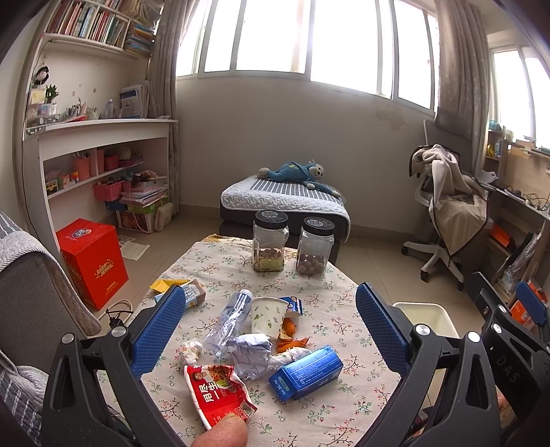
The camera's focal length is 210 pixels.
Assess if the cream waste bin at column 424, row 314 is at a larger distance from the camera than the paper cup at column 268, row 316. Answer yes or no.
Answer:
yes
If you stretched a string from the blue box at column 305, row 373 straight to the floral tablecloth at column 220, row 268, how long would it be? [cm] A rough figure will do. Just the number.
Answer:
40
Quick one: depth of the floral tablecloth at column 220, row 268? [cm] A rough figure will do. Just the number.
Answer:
62
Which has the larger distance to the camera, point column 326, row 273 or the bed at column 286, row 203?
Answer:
bed at column 286, row 203
